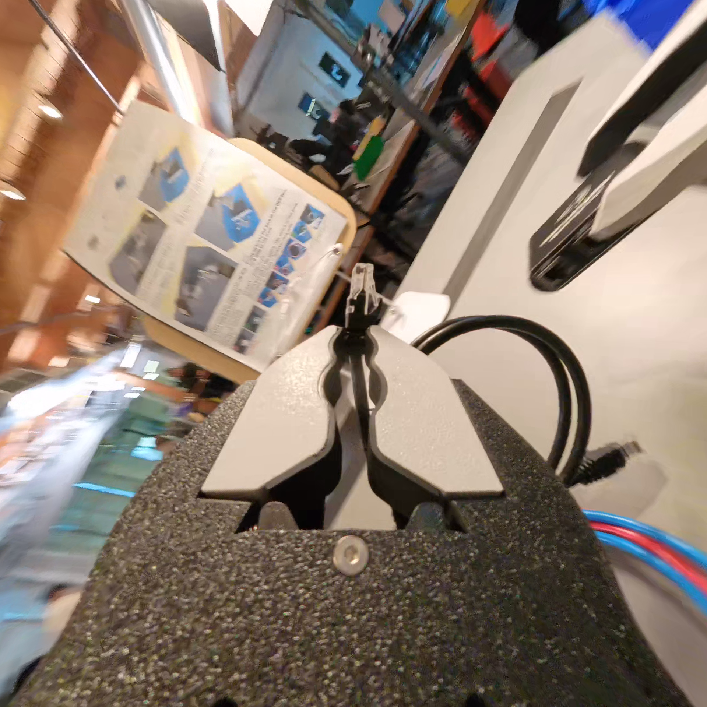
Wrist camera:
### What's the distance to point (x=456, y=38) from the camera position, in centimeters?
About 158.7 cm.

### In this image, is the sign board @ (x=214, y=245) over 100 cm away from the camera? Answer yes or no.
No.

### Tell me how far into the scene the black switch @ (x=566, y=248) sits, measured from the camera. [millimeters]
Around 161 mm.

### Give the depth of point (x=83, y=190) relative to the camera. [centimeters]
I'd say 332.9 cm.

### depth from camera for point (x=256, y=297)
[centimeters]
The camera is 46.9 cm from point (x=256, y=297).

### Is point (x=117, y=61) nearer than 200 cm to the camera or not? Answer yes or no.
No.

